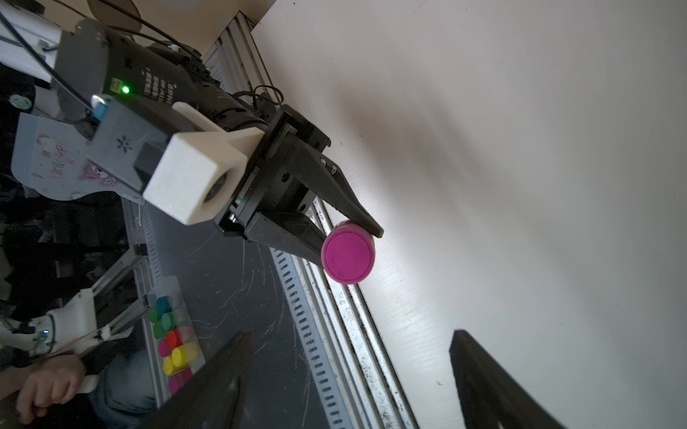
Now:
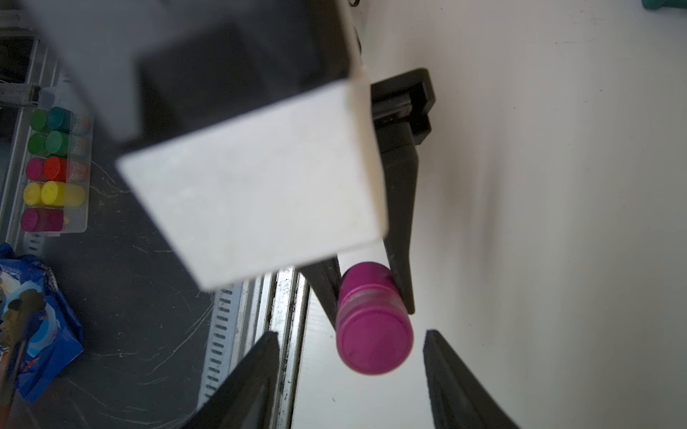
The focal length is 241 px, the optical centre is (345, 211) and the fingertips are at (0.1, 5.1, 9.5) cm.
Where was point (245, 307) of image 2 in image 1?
[331, 352]
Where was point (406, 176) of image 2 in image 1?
[306, 157]
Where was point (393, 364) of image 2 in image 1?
[367, 267]
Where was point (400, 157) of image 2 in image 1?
[295, 150]
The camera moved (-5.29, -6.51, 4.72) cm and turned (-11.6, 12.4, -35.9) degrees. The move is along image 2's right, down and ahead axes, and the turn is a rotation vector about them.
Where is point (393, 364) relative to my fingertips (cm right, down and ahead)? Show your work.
Match in image 1: (367, 267)
Lens distortion: small
Without the rotation = (367, 267) rotated by (11.6, -12.4, 35.9) degrees = (296, 207)
Parallax in y = 207 − 364 = -157 px
Pixels from centre = 207 − 211 = -4 px
Depth = (focal length × move down − pixels from centre × move ahead) / parallax = (241 × (-6.51) − (-4) × 4.72) / (-157) = (-1568.91 − (-18.88)) / (-157) = -1550.03 / (-157) = 9.9 cm
Right of the camera ≈ 2.0 cm
Down from the camera ≈ 5.9 cm
Offset = (right, down, depth) − fingertips = (2.0, 5.9, 9.9) − (0.1, 5.1, 9.5) = (1.9, 0.8, 0.4) cm
Between the fingers? yes
